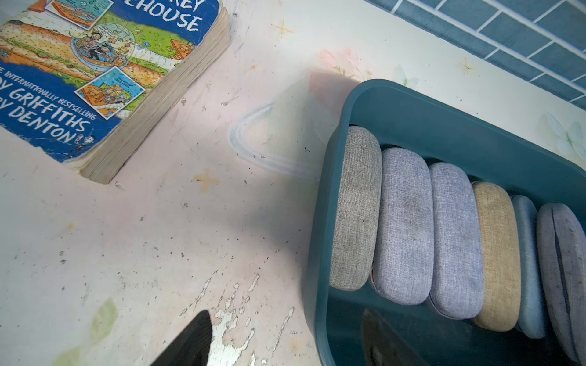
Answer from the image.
> For the fingers to point straight at the dark teal storage box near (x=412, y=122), how much horizontal and vertical travel is needed?
5.4 inches right, 2.0 inches up
> If the gripper moves 20 inches in the direction it points, is it still short of the dark teal storage box, or not? Answer yes or no.
no
> Relative move from jaws to the book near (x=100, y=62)?
6.3 inches left, 4.0 inches up, 5.6 inches forward
